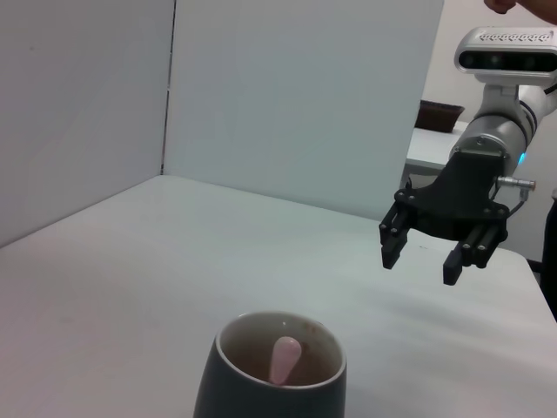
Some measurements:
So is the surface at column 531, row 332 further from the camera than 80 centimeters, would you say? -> no
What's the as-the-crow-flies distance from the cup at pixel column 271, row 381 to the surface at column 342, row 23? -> approximately 61.9 centimeters
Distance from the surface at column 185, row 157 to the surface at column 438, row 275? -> approximately 45.3 centimeters
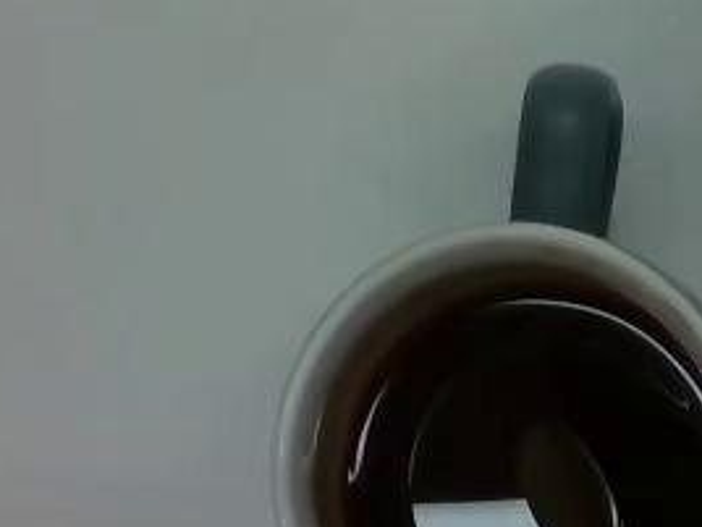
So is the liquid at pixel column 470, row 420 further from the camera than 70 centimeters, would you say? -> no
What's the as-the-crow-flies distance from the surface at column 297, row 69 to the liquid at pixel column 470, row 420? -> approximately 10.0 centimeters
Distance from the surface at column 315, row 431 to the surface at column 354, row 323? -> approximately 1.9 centimeters
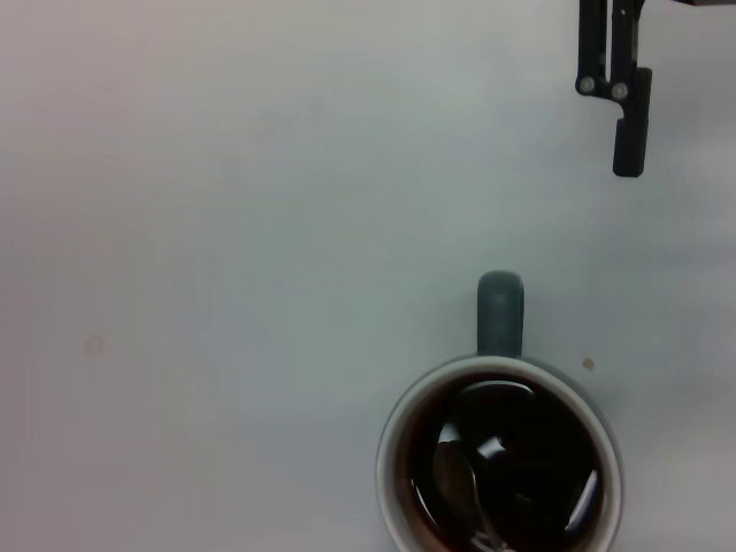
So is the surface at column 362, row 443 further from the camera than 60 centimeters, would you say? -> no
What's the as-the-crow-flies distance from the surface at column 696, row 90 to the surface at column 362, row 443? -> approximately 22.9 centimeters
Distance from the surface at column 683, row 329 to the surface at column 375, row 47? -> approximately 20.8 centimeters
